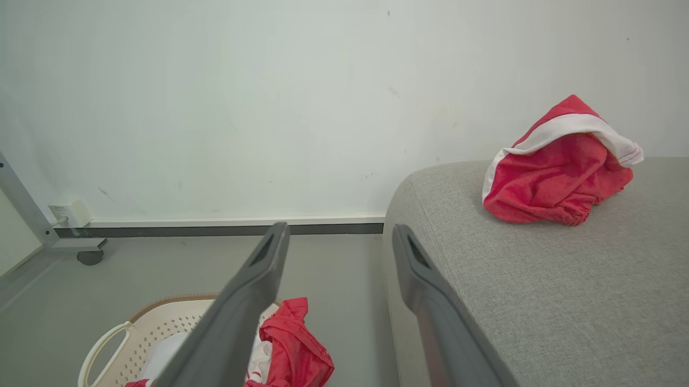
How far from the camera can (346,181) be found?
775mm

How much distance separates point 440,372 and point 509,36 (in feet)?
2.466

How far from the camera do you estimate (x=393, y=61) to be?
0.601 metres

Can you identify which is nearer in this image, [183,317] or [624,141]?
[624,141]

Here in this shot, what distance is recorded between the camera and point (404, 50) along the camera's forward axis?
588 millimetres

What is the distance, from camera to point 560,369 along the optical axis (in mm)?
177

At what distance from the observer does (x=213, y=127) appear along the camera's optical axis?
2.292ft

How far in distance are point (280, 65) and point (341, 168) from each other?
29.8cm

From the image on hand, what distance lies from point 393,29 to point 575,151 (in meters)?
0.483

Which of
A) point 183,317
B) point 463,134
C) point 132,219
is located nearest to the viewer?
point 183,317

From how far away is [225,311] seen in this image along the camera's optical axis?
6.9 centimetres

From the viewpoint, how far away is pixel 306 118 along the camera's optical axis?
679 mm

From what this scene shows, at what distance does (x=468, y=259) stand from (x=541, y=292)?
7.4 centimetres

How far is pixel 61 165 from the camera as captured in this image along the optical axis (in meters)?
0.772

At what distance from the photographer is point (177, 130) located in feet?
2.313

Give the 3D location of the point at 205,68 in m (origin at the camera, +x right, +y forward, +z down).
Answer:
(-0.327, 0.621, -0.350)

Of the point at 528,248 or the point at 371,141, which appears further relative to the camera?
the point at 371,141

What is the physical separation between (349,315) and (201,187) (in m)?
0.580

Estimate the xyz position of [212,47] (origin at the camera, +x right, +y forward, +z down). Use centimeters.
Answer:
(-29.9, 59.6, -38.6)

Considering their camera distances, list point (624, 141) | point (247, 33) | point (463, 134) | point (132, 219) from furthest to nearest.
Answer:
point (132, 219) → point (463, 134) → point (247, 33) → point (624, 141)

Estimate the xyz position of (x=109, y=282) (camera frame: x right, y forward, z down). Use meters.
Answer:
(-0.673, 0.734, 0.202)

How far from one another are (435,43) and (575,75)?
0.360m
